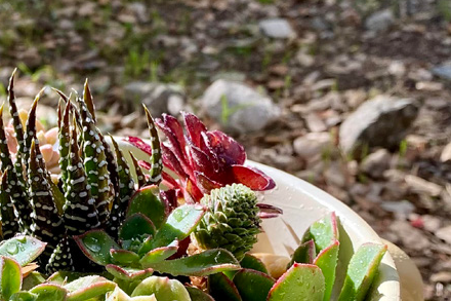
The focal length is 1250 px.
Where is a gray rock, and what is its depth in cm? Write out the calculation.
Position in the image: (377, 124)
Endpoints: (339, 144), (416, 105)
Span in the image = sqrt((416 - 339)^2 + (144 - 105)^2) = 86 px
True span ≈ 5.7 cm
Distance = focal length * true span / span in the image = 1250 * 5.7 / 86 = 82.8 cm
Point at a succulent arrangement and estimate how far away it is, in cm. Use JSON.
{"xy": [51, 275], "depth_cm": 37.4}
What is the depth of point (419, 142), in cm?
85.7
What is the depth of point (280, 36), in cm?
101.8
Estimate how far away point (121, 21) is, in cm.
106.2
